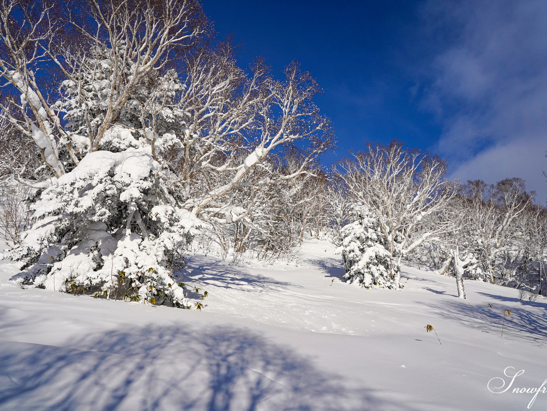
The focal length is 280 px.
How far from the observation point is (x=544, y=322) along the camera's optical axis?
7.14 metres

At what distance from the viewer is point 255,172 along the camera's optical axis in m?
11.0

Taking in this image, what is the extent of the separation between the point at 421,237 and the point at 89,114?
1517 centimetres

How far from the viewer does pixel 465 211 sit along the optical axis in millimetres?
18308

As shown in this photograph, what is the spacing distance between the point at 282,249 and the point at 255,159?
10908mm

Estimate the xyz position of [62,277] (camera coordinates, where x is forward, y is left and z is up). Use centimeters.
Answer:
(526, 403, -138)

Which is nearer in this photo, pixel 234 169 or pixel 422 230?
pixel 234 169

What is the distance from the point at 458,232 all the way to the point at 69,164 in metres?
24.2

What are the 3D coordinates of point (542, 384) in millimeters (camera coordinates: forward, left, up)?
(2677, -2577, -1707)

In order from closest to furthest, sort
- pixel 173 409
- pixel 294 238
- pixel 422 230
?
pixel 173 409
pixel 294 238
pixel 422 230

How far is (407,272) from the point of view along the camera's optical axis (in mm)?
18713

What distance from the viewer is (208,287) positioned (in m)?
8.25

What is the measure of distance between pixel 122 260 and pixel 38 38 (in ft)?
20.0

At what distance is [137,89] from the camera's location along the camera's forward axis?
25.5 ft

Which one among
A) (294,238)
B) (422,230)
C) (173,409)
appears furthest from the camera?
(422,230)

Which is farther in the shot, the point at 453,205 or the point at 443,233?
the point at 453,205

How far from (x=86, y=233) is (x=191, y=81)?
579 centimetres

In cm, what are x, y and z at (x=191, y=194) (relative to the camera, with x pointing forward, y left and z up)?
(1141, 339, 44)

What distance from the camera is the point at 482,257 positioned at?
76.6 feet

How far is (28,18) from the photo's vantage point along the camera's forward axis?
679 centimetres

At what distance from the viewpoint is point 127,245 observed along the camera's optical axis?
5.92 metres

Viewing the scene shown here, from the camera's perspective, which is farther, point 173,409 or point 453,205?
point 453,205

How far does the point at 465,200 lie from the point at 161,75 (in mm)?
29137
